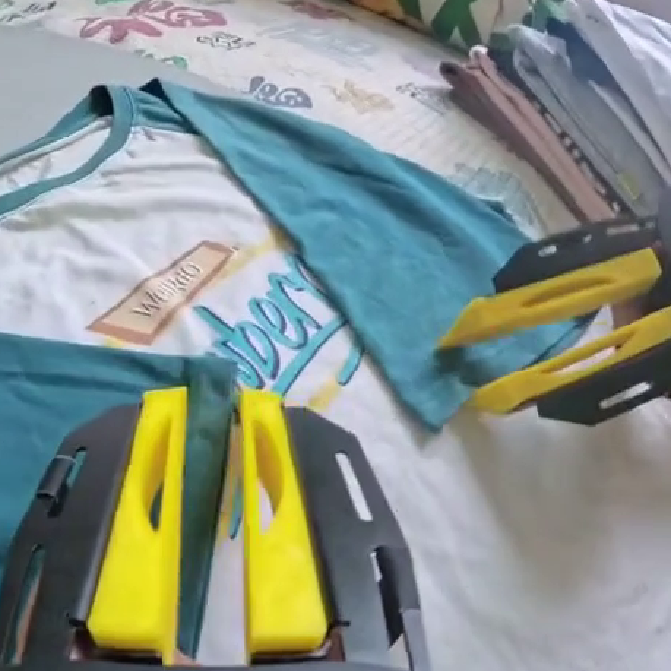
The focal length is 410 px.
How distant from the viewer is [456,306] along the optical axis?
0.484m

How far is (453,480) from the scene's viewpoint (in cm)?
37.6

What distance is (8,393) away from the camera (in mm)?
282

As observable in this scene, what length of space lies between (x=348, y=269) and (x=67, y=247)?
312mm

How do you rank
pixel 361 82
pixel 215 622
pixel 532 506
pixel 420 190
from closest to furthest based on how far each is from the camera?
pixel 215 622
pixel 532 506
pixel 420 190
pixel 361 82

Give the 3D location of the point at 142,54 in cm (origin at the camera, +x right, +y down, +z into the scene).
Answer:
(-36.1, -61.9, 71.1)

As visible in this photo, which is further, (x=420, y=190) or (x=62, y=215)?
(x=420, y=190)

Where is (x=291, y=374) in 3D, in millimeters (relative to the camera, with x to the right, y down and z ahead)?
(-39, 36, 377)

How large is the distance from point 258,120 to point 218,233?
25.1 centimetres

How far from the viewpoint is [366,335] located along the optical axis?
423 mm

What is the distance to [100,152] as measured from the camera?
0.474 m

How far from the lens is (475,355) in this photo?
0.450 m

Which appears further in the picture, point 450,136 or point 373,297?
point 450,136

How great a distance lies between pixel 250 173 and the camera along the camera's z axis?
0.509m

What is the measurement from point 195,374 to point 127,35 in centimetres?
95.0

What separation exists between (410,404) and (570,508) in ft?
0.739

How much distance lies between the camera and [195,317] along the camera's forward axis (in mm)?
379

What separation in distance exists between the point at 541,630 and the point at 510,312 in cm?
30.5

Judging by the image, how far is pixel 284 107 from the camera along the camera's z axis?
26.25 inches

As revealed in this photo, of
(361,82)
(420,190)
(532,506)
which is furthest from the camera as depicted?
(361,82)

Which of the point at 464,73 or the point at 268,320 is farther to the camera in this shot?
the point at 464,73

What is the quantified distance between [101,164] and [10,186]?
0.418ft

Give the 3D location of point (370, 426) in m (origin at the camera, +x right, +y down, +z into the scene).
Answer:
(0.034, 0.081, 0.377)
